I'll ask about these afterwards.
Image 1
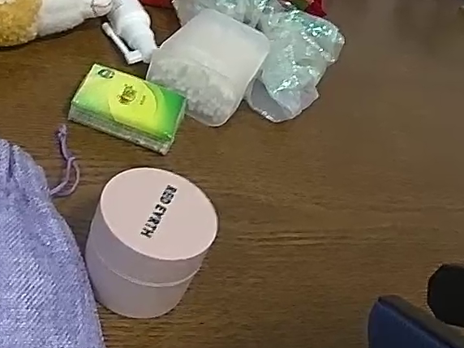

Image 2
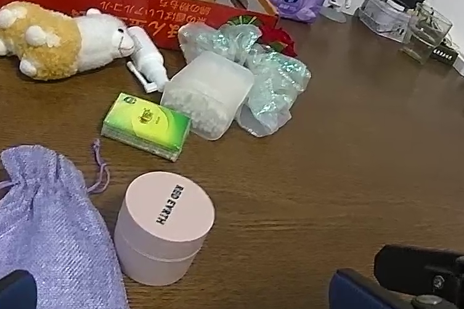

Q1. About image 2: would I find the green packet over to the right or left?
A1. left

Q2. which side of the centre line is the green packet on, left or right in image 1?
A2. left

